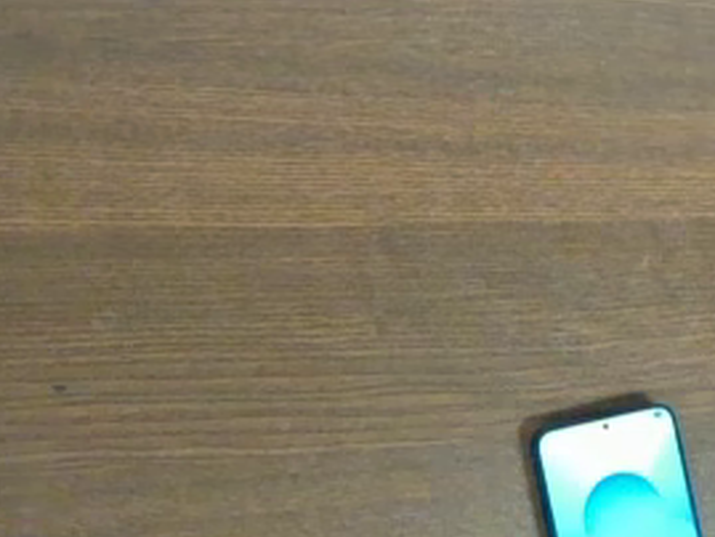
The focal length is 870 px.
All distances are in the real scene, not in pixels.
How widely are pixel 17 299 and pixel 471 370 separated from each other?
206 millimetres

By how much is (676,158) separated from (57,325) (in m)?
0.321

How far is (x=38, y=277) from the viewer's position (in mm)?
387

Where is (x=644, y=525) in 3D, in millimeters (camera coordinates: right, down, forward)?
(139, 124, 402)

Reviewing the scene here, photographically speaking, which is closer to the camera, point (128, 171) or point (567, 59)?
point (128, 171)

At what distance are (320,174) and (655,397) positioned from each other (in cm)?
20.1

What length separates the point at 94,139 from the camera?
404 mm

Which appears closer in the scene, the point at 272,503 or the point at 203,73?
the point at 272,503

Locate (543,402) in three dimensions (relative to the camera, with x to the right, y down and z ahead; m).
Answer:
(0.091, 0.066, 0.415)

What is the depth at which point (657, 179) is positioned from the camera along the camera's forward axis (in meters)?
0.451

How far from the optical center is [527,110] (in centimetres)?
44.6

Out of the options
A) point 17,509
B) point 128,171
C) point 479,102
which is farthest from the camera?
point 479,102

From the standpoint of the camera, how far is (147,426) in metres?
0.381

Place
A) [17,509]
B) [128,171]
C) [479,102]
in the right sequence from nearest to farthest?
[17,509]
[128,171]
[479,102]

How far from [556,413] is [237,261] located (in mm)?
169

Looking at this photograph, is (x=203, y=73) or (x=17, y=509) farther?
(x=203, y=73)

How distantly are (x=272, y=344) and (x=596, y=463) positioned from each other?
16.5 centimetres

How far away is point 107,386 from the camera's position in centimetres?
38.2

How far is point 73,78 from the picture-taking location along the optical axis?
40.8 cm

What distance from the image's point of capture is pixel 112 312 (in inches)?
15.33

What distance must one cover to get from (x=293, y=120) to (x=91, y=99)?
91mm

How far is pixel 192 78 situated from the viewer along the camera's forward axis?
0.418m

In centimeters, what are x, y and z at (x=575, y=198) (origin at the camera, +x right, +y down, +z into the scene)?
(11.3, -3.6, 44.1)
